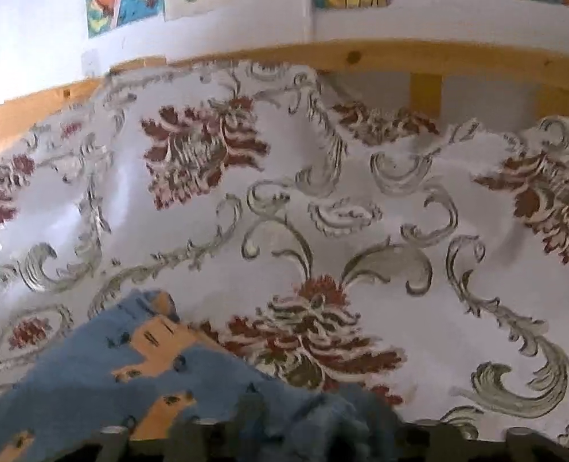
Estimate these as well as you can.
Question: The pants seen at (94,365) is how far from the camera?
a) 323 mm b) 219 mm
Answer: b

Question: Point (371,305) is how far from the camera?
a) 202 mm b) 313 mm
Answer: b

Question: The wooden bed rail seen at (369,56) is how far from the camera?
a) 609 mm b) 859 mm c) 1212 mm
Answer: a

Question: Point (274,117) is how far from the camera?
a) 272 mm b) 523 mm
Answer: b

